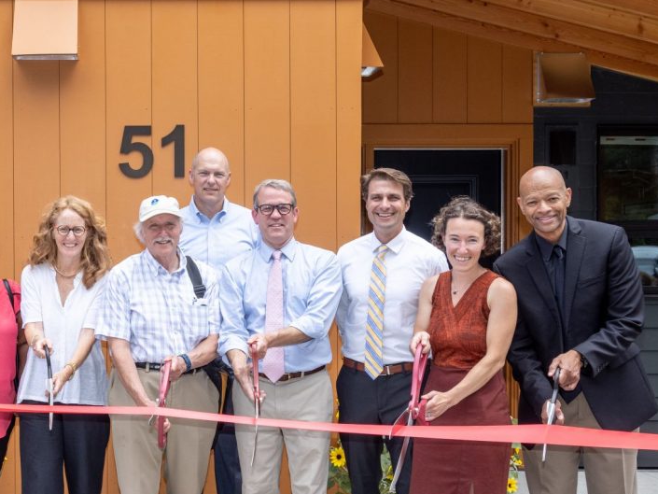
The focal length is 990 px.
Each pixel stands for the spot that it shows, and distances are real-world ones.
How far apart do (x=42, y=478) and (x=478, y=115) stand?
424cm

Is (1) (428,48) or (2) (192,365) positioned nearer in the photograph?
(2) (192,365)

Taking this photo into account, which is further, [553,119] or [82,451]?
[553,119]

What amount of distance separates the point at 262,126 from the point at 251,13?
532 mm

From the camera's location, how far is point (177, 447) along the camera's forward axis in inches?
144

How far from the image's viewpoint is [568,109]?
7.05 m

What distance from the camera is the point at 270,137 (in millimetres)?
4642

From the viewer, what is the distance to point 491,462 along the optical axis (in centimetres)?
356

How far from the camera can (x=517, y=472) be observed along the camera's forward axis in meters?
5.20

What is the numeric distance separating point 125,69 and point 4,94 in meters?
0.57

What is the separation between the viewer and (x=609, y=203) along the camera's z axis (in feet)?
23.4

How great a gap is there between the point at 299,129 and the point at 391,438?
1548mm

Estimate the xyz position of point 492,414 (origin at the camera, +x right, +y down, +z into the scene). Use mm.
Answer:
(544, 572, 3546)

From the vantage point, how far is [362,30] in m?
4.74

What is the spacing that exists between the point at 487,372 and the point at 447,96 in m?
3.71

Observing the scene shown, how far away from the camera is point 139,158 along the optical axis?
4537mm

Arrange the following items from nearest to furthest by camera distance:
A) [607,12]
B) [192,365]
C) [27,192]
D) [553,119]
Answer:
1. [192,365]
2. [27,192]
3. [607,12]
4. [553,119]

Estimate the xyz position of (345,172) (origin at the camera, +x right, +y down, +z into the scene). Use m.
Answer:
(0.07, -0.35, 4.68)

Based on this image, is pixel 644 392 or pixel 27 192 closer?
pixel 644 392

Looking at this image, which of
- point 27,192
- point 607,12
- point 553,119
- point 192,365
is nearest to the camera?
point 192,365

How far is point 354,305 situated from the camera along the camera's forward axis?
150 inches

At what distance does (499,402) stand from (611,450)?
0.45 metres

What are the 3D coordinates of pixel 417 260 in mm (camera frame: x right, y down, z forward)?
(315, 48, 3774)
